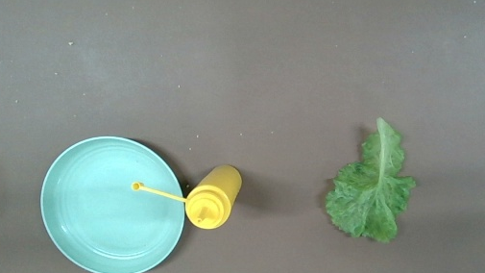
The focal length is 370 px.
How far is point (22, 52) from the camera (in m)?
0.500
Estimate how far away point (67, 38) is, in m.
0.497
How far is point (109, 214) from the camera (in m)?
0.529
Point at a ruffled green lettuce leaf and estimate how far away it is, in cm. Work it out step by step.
Pixel: (372, 188)
Endpoints: (351, 236), (399, 133)
Span in pixels = √((399 − 351)² + (236 − 133)²) = 114 px
Actual span ≈ 15.7 cm
Depth = focal length × actual span ÷ span in pixels = 370 × 15.7 ÷ 114 = 51.0 cm
